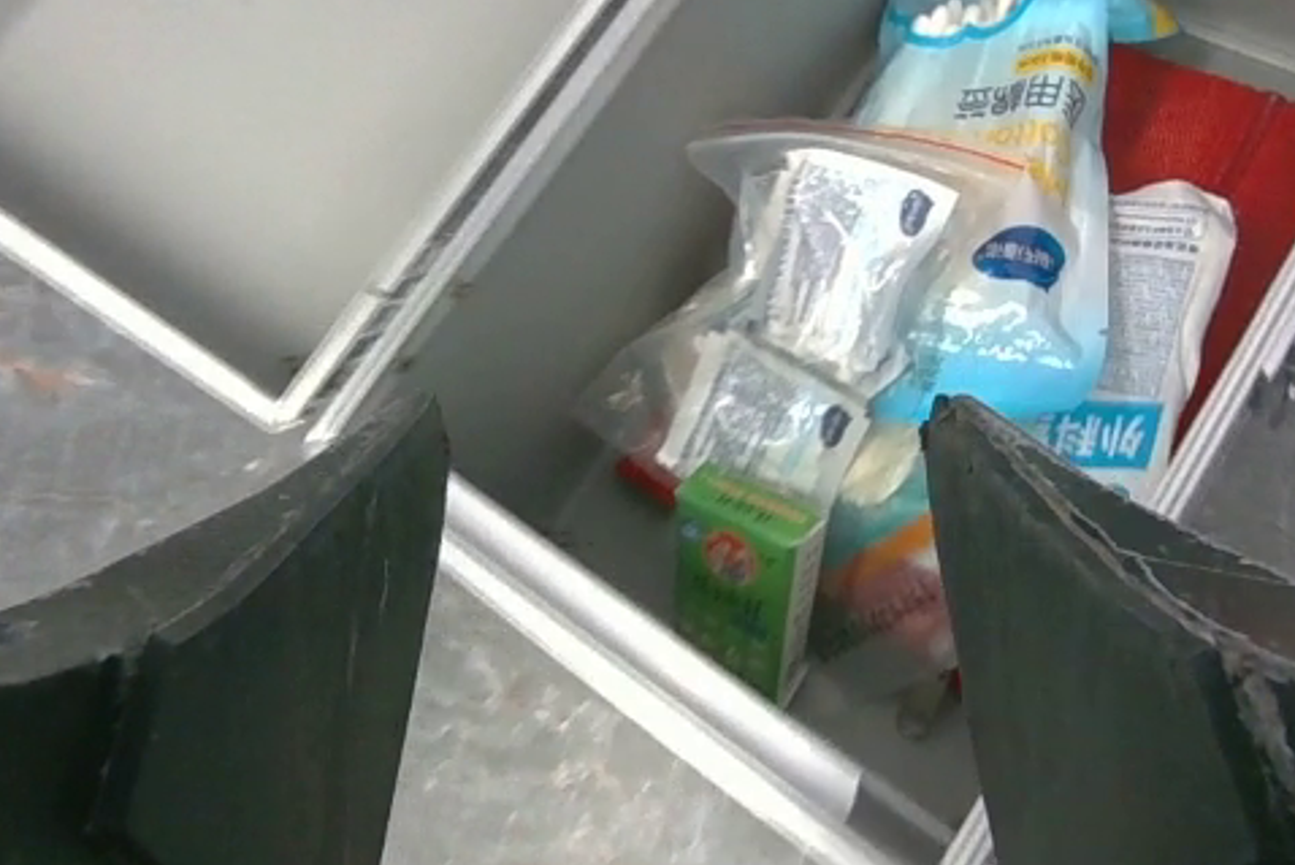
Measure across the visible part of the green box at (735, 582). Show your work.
Physical span ≈ 3.5 cm
Edges: (679, 574), (813, 594)
Apparent span = √((813 − 679)² + (594 − 574)²) = 135 px
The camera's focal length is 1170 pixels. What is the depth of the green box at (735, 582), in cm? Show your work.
Distance from the camera = focal length × physical span / apparent span = 1170 × 3.5 / 135 = 30.3 cm
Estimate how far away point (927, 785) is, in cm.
30.0
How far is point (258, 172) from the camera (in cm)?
28.6
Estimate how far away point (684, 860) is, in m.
0.31
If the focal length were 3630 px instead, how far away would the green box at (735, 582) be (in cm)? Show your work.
Distance from the camera = focal length × physical span / apparent span = 3630 × 3.5 / 135 = 94.1 cm
